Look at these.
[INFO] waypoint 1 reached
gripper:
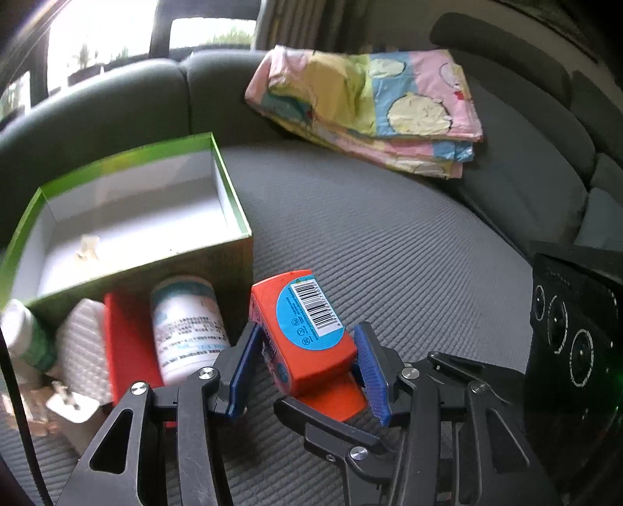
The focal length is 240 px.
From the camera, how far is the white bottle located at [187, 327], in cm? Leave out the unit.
12.8
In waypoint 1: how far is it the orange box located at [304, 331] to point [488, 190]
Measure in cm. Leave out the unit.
59.1
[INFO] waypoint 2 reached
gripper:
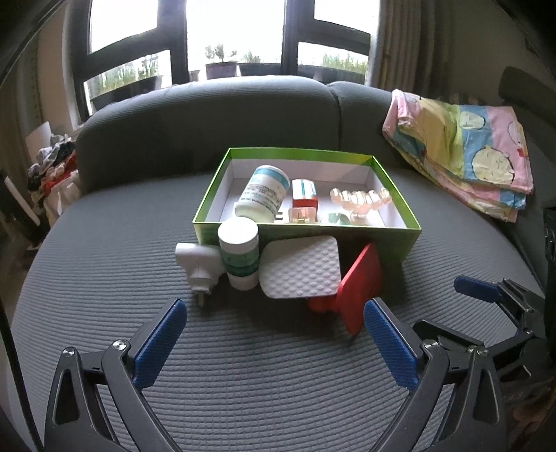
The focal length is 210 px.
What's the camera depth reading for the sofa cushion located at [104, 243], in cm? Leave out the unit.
28.3
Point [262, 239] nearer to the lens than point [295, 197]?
Yes.
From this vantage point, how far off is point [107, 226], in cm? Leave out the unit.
31.3
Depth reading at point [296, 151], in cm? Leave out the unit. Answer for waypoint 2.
37.2
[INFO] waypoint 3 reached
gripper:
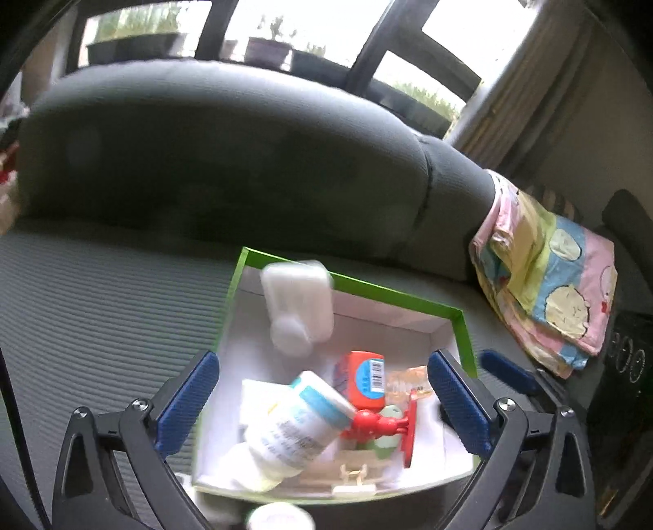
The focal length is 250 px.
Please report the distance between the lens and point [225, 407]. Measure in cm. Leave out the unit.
19.8
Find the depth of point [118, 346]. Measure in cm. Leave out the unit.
18.1
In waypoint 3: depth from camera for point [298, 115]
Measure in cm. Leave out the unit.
29.0
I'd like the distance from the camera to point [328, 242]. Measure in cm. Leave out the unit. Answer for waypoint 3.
41.1
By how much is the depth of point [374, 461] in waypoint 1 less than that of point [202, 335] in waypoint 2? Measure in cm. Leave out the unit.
13.8
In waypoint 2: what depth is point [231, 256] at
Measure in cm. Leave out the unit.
20.4
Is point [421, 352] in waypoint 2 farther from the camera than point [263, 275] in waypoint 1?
No.
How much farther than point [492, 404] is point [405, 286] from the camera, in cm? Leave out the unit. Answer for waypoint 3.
35.1
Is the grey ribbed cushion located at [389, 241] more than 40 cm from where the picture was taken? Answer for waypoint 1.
No.
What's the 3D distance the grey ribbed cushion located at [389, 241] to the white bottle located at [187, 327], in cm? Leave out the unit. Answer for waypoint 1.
26.1
